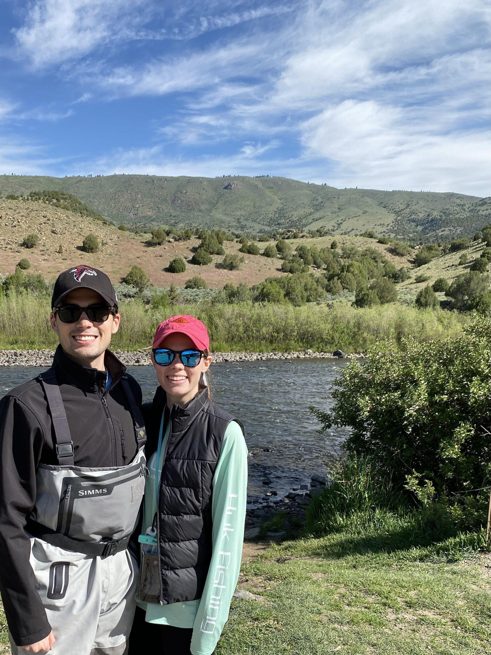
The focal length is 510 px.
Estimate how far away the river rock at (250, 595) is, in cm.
387.1
